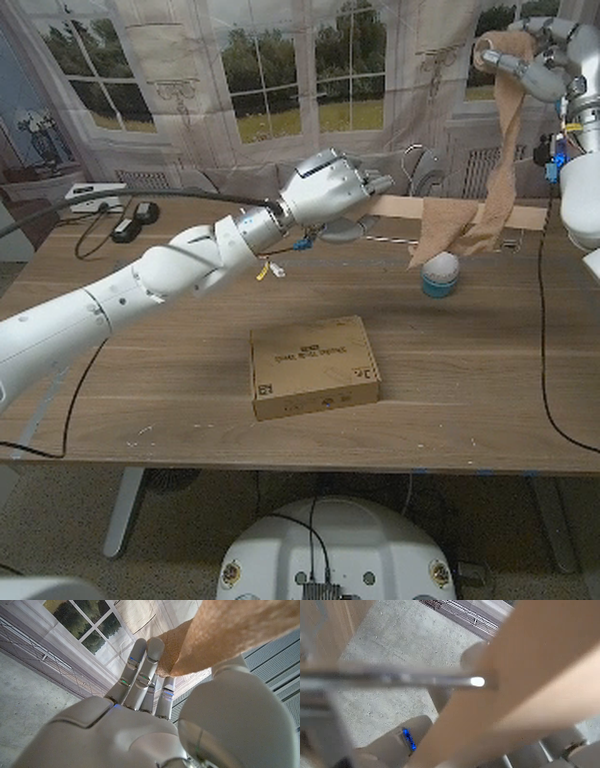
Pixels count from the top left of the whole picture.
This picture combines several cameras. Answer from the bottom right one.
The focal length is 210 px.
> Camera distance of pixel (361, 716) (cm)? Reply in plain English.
Along the camera's viewing axis, pixel (361, 716) is 78 cm out.
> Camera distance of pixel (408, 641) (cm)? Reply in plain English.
Along the camera's viewing axis, pixel (408, 641) is 90 cm out.
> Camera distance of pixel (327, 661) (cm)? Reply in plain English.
Along the camera's viewing axis, pixel (327, 661) is 73 cm out.
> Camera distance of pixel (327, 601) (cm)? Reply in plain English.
Along the camera's viewing axis, pixel (327, 601) is 59 cm out.
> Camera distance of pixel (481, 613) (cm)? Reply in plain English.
Along the camera's viewing axis, pixel (481, 613) is 78 cm out.
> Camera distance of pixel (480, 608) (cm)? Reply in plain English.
Along the camera's viewing axis, pixel (480, 608) is 77 cm out.
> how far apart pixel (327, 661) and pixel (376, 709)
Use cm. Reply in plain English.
A straight line from pixel (327, 661) to pixel (376, 709) would be 20 cm long.
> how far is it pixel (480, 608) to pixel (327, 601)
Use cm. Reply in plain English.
The 3D distance between pixel (480, 608) and pixel (327, 601) comes to 44 cm.
